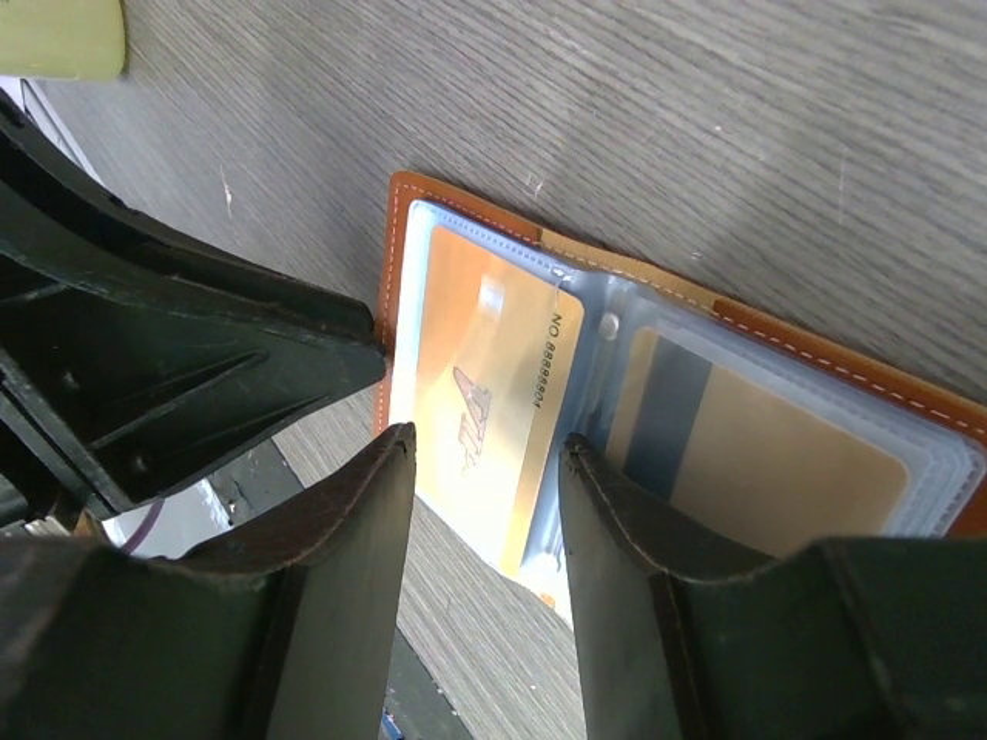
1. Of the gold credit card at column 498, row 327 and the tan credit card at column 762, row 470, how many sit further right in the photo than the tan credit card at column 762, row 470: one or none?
None
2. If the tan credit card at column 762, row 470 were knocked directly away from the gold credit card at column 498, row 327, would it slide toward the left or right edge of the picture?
Right
